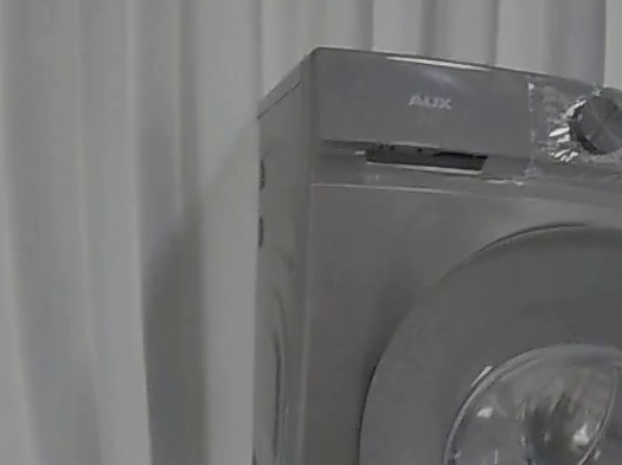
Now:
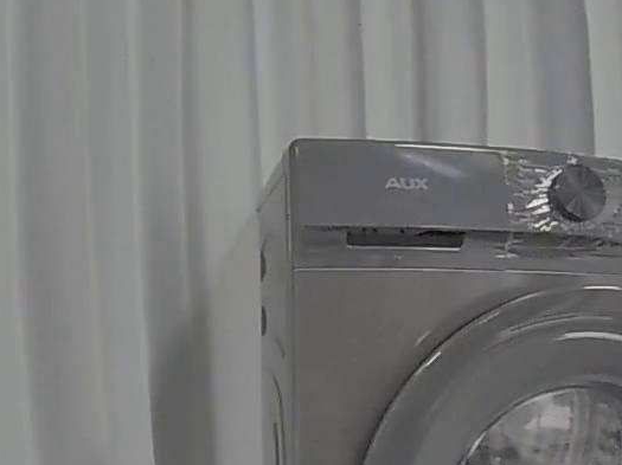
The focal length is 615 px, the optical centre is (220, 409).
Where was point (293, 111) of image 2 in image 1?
[297, 20]
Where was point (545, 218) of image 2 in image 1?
[566, 148]
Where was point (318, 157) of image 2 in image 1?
[339, 68]
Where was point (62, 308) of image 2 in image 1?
[51, 213]
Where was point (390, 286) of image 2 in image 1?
[407, 207]
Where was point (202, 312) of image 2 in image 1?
[195, 220]
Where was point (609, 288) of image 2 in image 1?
out of view
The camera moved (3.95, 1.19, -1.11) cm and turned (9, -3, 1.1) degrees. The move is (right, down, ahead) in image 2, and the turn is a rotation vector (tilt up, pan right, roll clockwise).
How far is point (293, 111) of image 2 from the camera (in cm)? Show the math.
In image 1: (297, 20)
Lens distortion: too large to triangulate
Estimated depth ≈ 95.8 cm
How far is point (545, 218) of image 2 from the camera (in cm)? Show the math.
In image 1: (566, 148)
Lens distortion: too large to triangulate
Estimated depth ≈ 55.9 cm
